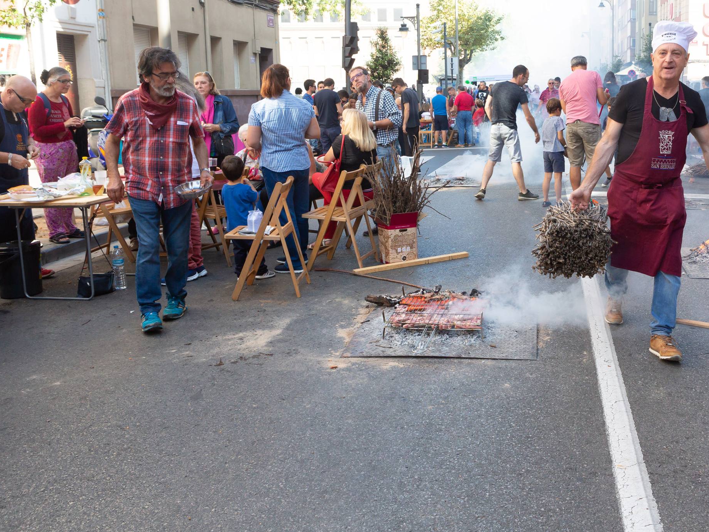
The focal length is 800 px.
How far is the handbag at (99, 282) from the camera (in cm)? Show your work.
Endpoints: (77, 287), (113, 282)
Physical size ≈ 31.4 cm
Apparent size = √((113 - 77)² + (287 - 282)²) = 36 px
Depth = focal length × physical size / apparent size = 800 × 31.4 / 36 = 697.8 cm
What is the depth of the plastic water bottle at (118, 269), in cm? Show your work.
Endpoints: (116, 243), (121, 289)
Physical size ≈ 41.8 cm
Apparent size = √((121 - 116)² + (289 - 243)²) = 46 px
Depth = focal length × physical size / apparent size = 800 × 41.8 / 46 = 727.0 cm
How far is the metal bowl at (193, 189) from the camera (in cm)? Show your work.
Endpoints: (174, 190), (211, 184)
Physical size ≈ 28.3 cm
Apparent size = √((211 - 174)² + (190 - 184)²) = 37 px
Depth = focal length × physical size / apparent size = 800 × 28.3 / 37 = 611.9 cm
